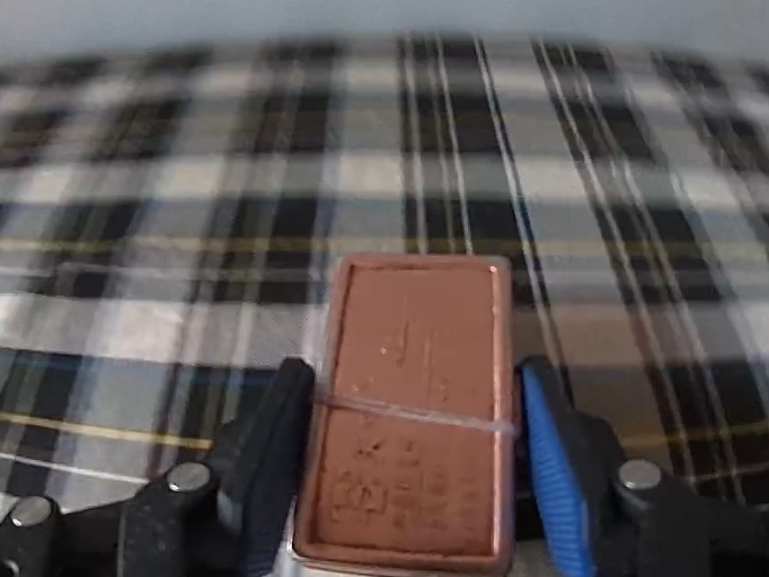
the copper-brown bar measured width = 41 mm
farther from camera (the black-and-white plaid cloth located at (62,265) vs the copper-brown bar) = the black-and-white plaid cloth
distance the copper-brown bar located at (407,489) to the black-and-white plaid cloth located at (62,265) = 146 mm
